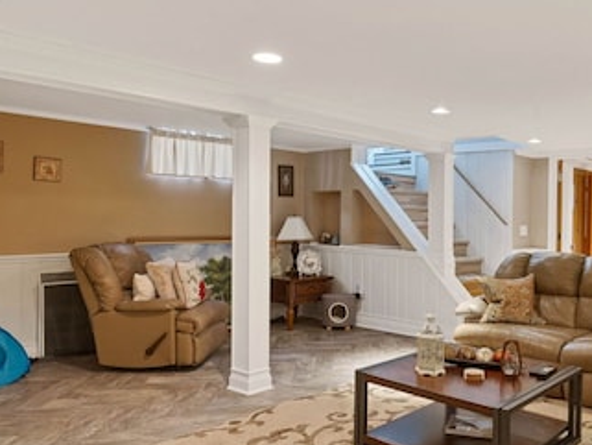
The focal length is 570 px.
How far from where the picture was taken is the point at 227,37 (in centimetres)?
284

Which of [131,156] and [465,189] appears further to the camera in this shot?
[465,189]

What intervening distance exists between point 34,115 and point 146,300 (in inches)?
73.4

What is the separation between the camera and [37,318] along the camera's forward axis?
5473 mm

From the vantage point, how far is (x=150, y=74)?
3559 mm

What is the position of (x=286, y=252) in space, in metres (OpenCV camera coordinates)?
(-0.07, 0.36, 7.09)

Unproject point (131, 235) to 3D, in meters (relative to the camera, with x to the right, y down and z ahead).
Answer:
(-1.52, 0.13, 5.94)

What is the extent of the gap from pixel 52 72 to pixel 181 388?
236 centimetres

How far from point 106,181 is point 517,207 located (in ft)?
14.7

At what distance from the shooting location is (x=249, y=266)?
426cm

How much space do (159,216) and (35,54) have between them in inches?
120

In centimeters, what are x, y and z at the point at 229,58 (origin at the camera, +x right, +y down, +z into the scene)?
(-33, -89, 321)

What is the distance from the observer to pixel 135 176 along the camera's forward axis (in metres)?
5.95

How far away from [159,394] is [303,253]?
278cm

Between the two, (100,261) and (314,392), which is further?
(100,261)

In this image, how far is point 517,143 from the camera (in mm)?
6062

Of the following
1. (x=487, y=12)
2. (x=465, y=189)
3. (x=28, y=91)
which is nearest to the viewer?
(x=487, y=12)

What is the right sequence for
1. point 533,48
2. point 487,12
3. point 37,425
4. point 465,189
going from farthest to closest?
point 465,189 → point 37,425 → point 533,48 → point 487,12

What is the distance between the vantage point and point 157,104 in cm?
384

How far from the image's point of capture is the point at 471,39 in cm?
256

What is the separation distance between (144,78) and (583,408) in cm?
351

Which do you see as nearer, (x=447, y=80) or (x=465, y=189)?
(x=447, y=80)

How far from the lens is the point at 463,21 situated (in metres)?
2.33
